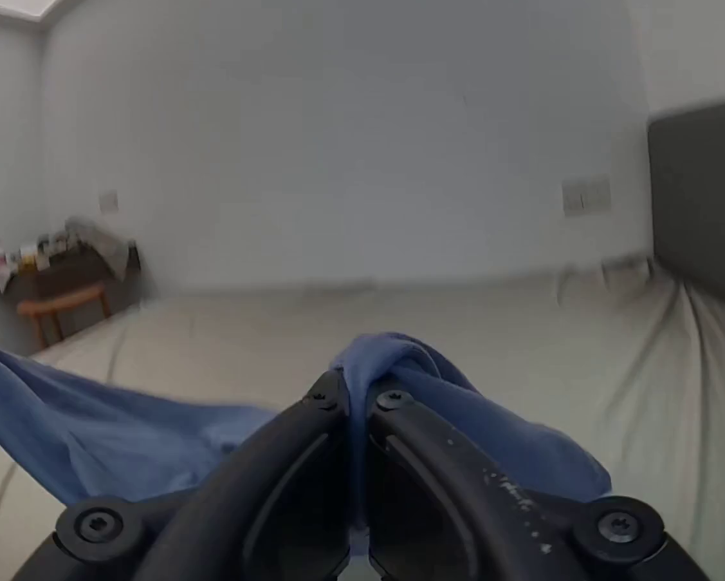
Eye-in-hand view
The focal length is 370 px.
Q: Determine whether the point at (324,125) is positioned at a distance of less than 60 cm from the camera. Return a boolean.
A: false
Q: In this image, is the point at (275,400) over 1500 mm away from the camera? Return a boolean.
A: false
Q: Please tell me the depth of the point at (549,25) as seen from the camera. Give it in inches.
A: 35.2 in.
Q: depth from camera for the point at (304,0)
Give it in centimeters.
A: Around 106.9 cm.
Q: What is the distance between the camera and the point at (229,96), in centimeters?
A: Maybe 127.0 cm.
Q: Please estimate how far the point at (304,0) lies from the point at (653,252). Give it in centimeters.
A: Estimated: 159.9 cm.
